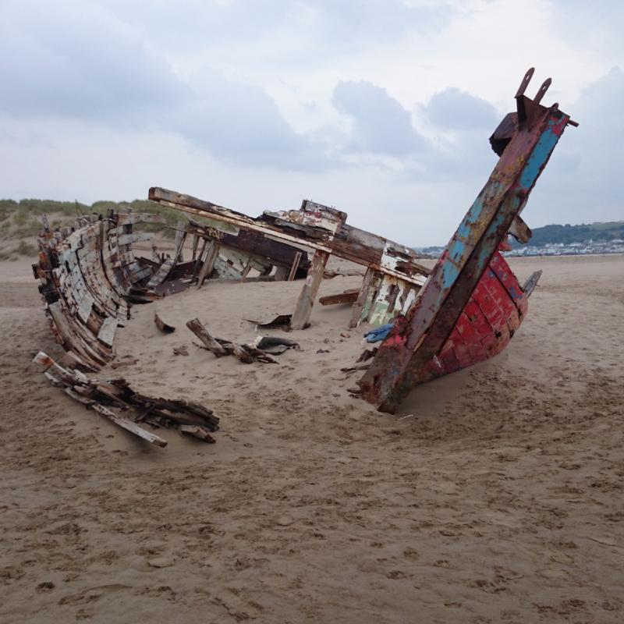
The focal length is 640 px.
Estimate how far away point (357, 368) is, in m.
7.10
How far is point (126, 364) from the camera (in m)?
8.38
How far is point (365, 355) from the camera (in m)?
7.35
